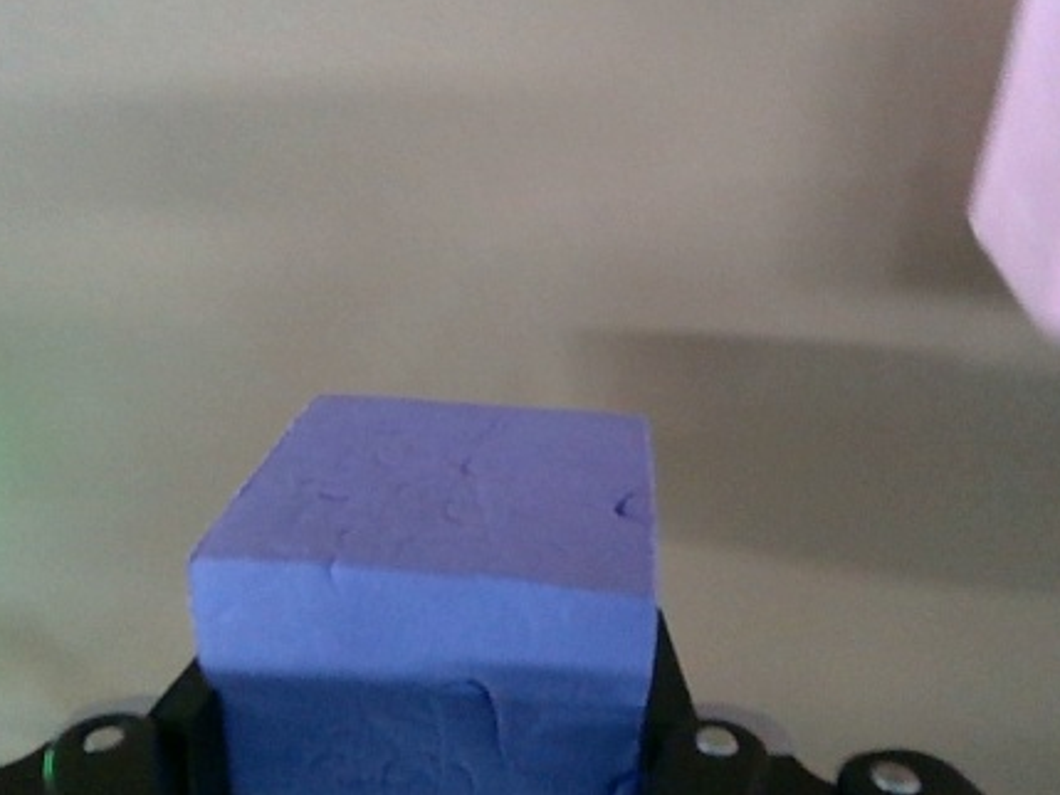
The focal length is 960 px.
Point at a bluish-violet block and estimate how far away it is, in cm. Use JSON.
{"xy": [426, 608], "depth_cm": 11.6}
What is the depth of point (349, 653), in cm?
11.8
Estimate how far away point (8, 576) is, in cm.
34.3
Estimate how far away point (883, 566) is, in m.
0.261
